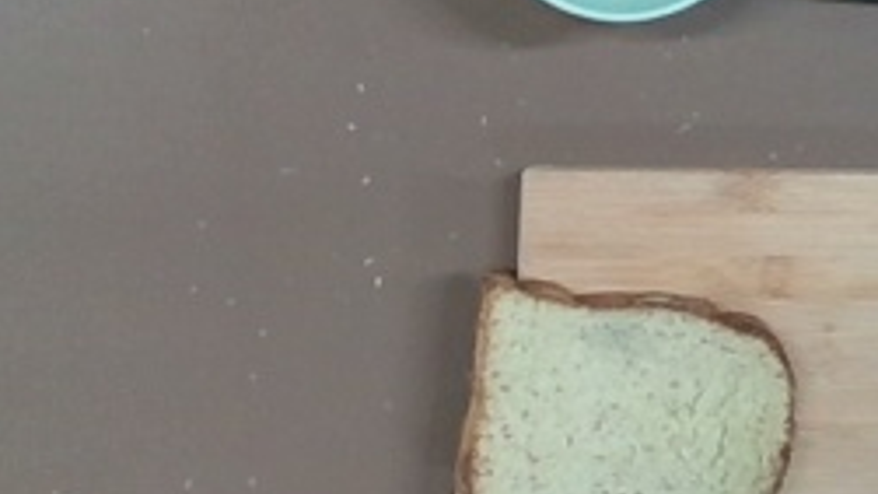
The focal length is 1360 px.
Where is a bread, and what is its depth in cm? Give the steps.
Position in the image: (624, 411)
Endpoints: (471, 401), (790, 440)
Size in pixels = sqrt((790 - 471)^2 + (440 - 401)^2) = 321 px
True size ≈ 13.8 cm
Depth = focal length * true size / size in pixels = 1360 * 13.8 / 321 = 58.5 cm
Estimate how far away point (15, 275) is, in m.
0.595
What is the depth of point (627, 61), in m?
0.576
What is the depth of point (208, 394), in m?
0.607
